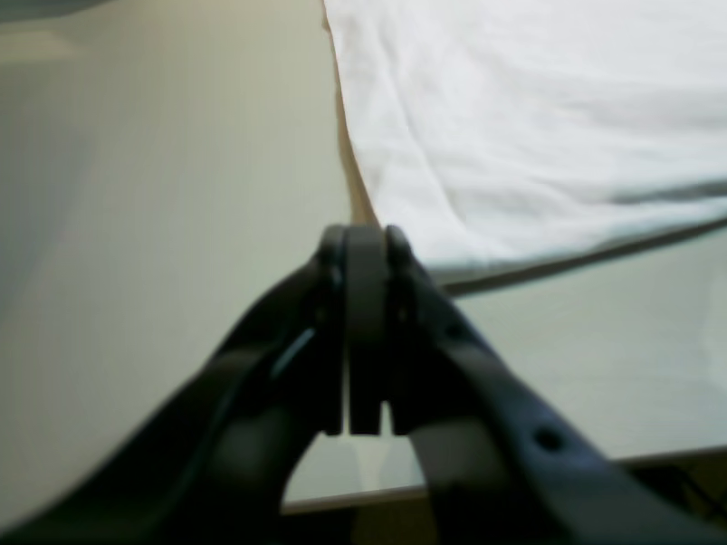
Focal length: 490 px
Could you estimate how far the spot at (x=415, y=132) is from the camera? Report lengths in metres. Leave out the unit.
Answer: 0.243
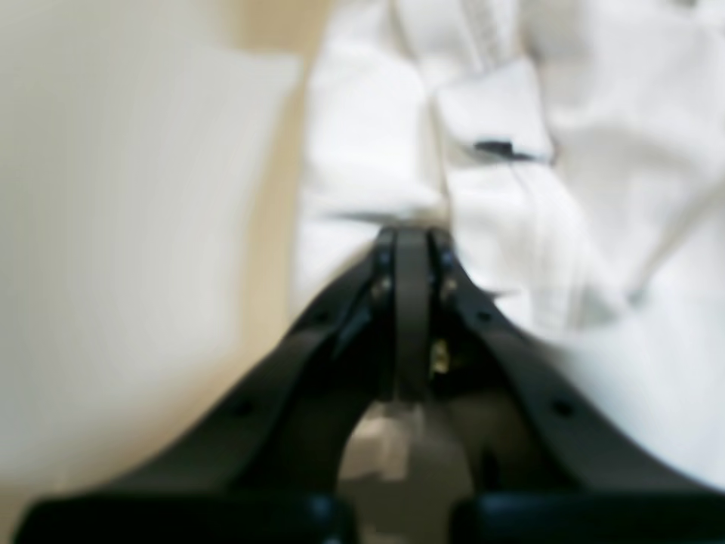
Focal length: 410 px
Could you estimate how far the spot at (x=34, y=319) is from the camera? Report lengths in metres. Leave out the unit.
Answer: 0.161
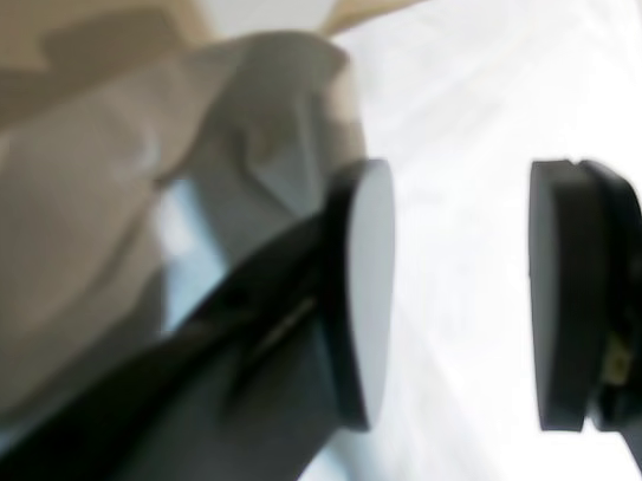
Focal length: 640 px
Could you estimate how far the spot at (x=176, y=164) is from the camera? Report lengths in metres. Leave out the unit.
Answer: 0.144
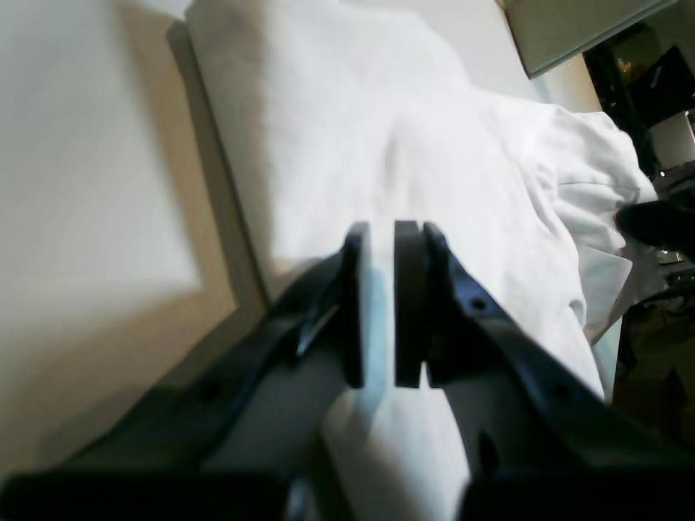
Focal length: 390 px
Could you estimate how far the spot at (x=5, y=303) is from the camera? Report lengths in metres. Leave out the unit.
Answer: 0.091
